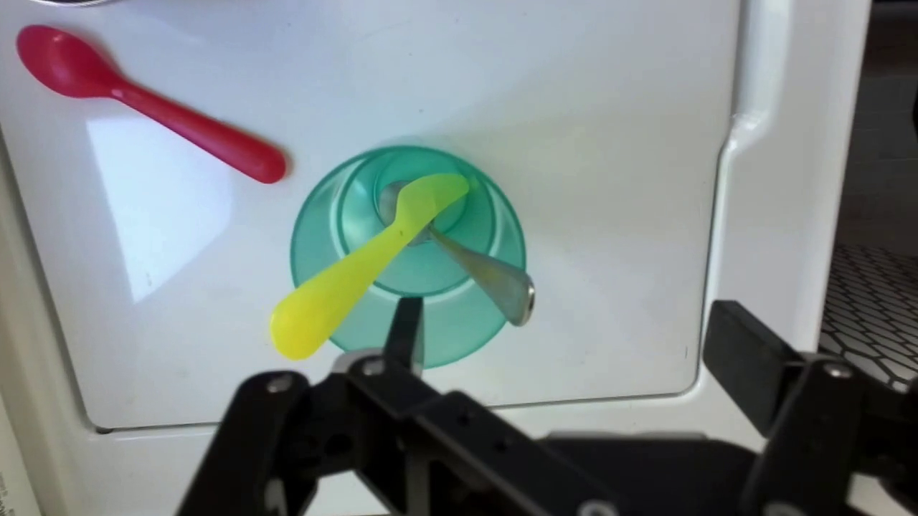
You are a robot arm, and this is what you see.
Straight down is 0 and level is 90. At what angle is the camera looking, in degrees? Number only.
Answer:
16
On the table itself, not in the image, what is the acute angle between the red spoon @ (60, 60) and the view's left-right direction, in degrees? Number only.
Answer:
28
